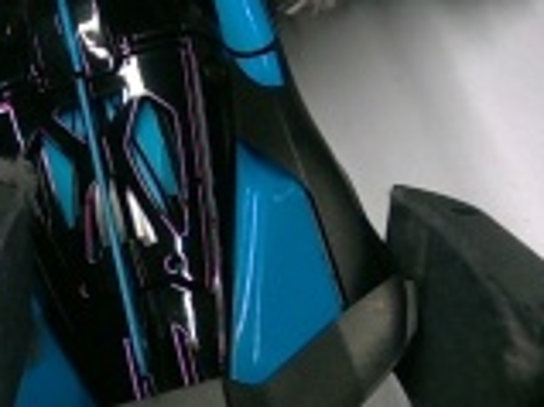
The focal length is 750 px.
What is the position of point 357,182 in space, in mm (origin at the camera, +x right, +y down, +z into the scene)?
(16, -4, 154)

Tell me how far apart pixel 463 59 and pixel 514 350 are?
0.362 feet

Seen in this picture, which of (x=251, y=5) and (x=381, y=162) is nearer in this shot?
(x=251, y=5)

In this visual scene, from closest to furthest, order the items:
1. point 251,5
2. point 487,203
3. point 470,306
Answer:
point 470,306
point 251,5
point 487,203

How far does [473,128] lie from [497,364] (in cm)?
9.5

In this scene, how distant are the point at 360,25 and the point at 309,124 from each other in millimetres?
81

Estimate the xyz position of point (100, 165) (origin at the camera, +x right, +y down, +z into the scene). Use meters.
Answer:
(-0.022, -0.005, 0.094)

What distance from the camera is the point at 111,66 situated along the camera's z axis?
98 millimetres

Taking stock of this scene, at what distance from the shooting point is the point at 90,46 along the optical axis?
99 millimetres

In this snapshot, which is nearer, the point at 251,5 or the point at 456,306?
the point at 456,306

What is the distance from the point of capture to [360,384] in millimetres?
89

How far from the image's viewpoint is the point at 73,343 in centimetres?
8.8

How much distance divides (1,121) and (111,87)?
0.055ft

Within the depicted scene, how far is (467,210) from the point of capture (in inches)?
3.76

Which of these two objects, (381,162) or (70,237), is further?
(381,162)

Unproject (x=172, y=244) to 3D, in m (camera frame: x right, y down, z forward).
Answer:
(-0.012, 0.005, 0.091)

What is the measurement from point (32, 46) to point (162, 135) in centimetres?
2.4

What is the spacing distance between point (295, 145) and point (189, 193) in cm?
1.6

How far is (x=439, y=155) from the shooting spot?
16.1cm

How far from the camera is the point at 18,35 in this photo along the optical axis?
0.10 metres

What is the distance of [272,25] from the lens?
0.355 ft

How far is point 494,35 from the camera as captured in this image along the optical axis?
17.9 centimetres

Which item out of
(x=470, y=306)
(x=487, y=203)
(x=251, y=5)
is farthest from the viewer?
(x=487, y=203)
